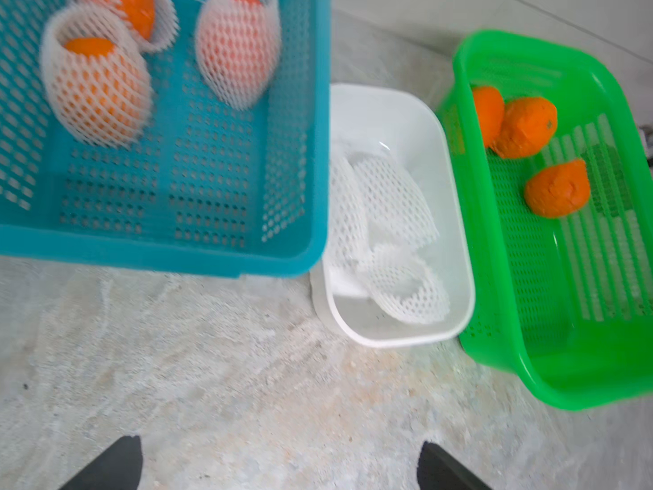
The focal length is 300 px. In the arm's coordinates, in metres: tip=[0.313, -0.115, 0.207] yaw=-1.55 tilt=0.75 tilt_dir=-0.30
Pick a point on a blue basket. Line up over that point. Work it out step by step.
Blue basket: at (211, 200)
Spot straight below the gripper: (223, 385)
Offset right in the picture ≈ -0.021 m
Offset up in the picture ≈ 0.165 m
Picture right, in the arm's axes = (cos(yaw), sin(yaw)) = (cos(-1.55), sin(-1.55)) = (0.021, -1.000)
Picture up, in the arm's axes = (-sin(yaw), cos(yaw)) = (1.000, 0.021)
Move = offset right × picture right + offset up × picture up = -0.021 × (0.021, -1.000) + 0.165 × (1.000, 0.021) = (0.165, 0.024) m
Target = tip + move = (0.313, -0.115) + (0.165, 0.024) = (0.478, -0.091) m
Distance to move = √(0.165² + 0.024²) = 0.167 m
Lined up before the move (within 0.02 m)? 0.167 ≥ 0.02, so no
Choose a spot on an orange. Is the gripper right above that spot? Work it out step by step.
Orange: at (488, 96)
Spot straight below the gripper: (223, 385)
Offset right in the picture ≈ 0.277 m
Offset up in the picture ≈ 0.293 m
Picture right, in the arm's axes = (cos(yaw), sin(yaw)) = (cos(-1.55), sin(-1.55)) = (0.021, -1.000)
Picture up, in the arm's axes = (-sin(yaw), cos(yaw)) = (1.000, 0.021)
Move = offset right × picture right + offset up × picture up = 0.277 × (0.021, -1.000) + 0.293 × (1.000, 0.021) = (0.299, -0.271) m
Target = tip + move = (0.313, -0.115) + (0.299, -0.271) = (0.612, -0.386) m
Distance to move = √(0.299² + (-0.271)²) = 0.404 m
Lined up (within 0.02 m)? 0.404 ≥ 0.02, so no
